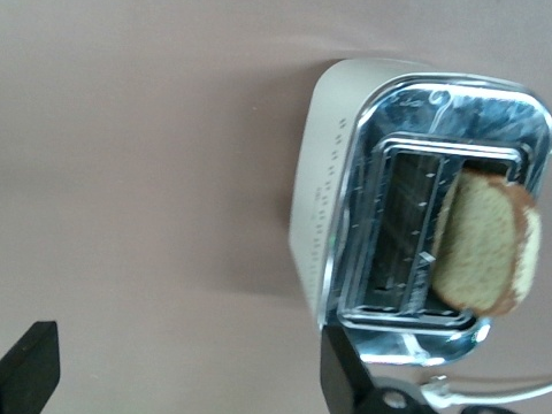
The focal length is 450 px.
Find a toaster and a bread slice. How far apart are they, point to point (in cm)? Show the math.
Toaster: at (393, 127), depth ≈ 31.5 cm
Bread slice: at (488, 230), depth ≈ 32.0 cm
Difference across the image ≈ 10.3 cm
Depth difference = 32.0 − 31.5 = 0.5 cm
Distance = √(difference across the image² + depth difference²) = √(10.3² + 0.5²) = 10.3 cm
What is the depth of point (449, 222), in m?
0.359
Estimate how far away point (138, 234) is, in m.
0.530
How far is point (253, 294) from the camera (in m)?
0.561
